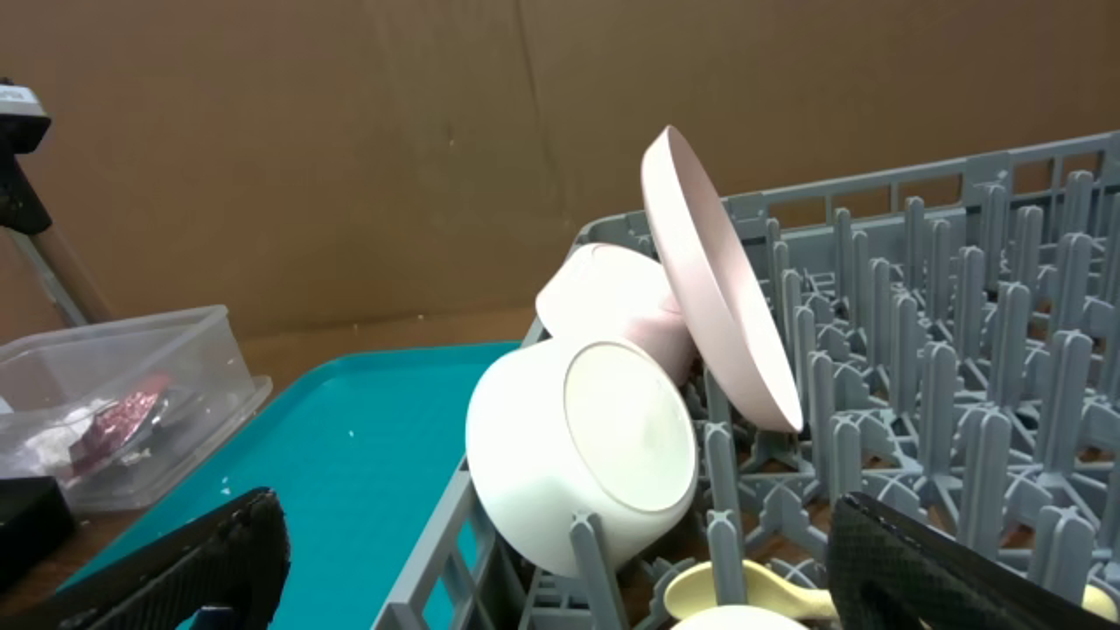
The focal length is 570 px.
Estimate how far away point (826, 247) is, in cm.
49.7
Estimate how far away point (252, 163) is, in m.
0.668
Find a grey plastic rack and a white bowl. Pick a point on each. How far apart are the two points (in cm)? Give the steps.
Grey plastic rack: pixel (896, 315), depth ≈ 31.7 cm
White bowl: pixel (581, 438), depth ≈ 23.7 cm
Gap across the image ≈ 18.8 cm
Depth gap = 31.7 − 23.7 = 8.0 cm
Distance = √(gap across the image² + depth gap²) = √(18.8² + 8.0²) = 20.4 cm
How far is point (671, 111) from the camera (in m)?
0.534
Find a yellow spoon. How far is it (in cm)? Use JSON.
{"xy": [798, 602], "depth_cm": 22.9}
